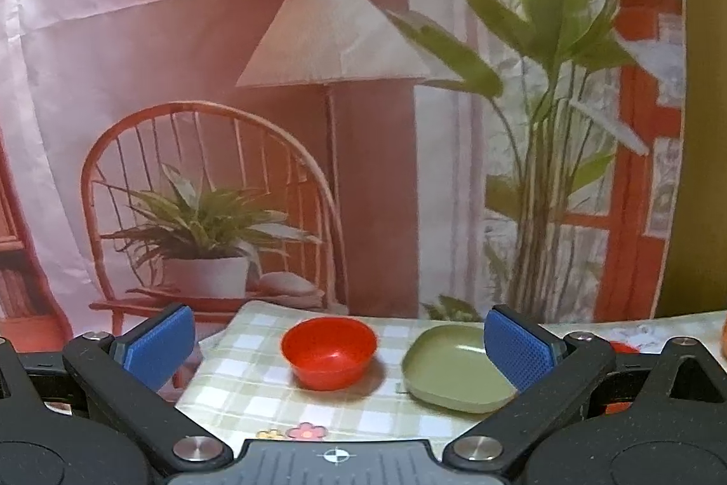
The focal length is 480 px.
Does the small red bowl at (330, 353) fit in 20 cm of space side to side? Yes.
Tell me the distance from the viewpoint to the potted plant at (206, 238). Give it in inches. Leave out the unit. 27.5
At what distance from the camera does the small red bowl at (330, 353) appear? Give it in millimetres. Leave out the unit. 578
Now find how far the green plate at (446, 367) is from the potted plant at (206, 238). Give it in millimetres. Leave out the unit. 393
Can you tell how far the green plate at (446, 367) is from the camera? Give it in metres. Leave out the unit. 0.546
